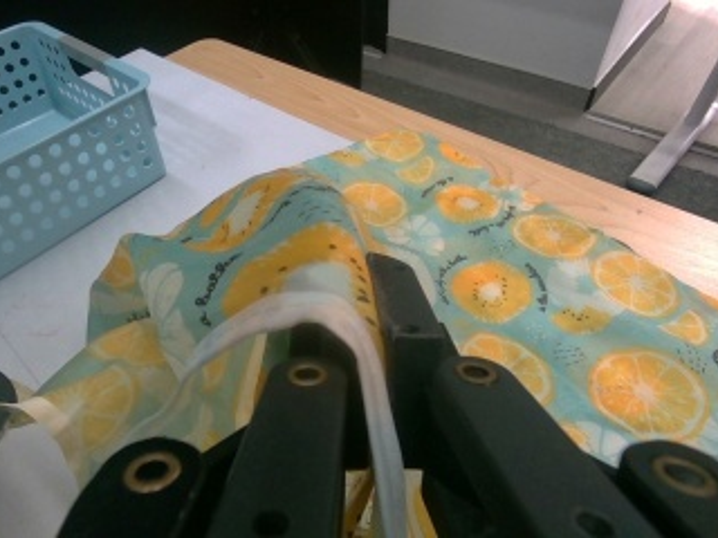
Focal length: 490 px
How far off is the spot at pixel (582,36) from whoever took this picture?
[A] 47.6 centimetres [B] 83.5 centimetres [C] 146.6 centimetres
[C]
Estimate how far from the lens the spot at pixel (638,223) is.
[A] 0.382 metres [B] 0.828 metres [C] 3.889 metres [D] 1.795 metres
[A]
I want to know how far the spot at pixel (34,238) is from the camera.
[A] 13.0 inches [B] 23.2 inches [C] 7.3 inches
[A]
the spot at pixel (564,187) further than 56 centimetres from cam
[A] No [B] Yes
[A]
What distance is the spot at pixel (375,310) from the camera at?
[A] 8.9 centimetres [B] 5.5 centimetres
[A]
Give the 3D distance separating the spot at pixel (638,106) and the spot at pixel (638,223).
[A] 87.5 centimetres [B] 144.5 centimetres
[B]
